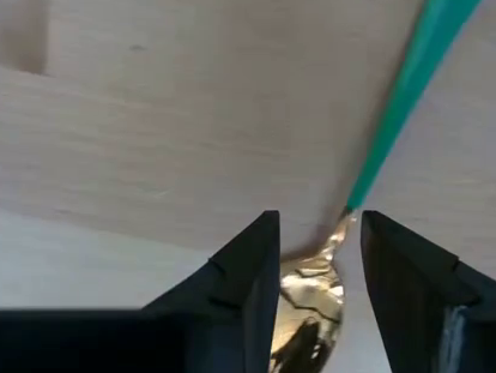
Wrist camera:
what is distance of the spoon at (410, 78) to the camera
112 millimetres.
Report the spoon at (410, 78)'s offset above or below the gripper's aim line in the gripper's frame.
39 millimetres up.
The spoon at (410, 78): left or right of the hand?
Right.
